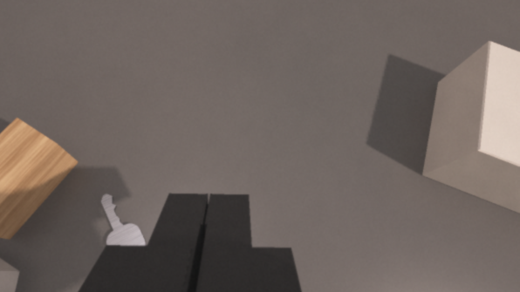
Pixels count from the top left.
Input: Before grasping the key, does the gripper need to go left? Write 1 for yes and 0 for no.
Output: 1
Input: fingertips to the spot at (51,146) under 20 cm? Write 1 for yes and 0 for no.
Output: 1
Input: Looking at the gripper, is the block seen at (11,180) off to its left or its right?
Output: left
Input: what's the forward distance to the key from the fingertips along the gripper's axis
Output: about 4.9 cm
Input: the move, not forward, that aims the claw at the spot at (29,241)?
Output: left by 10.7 cm / down by 4.6 cm
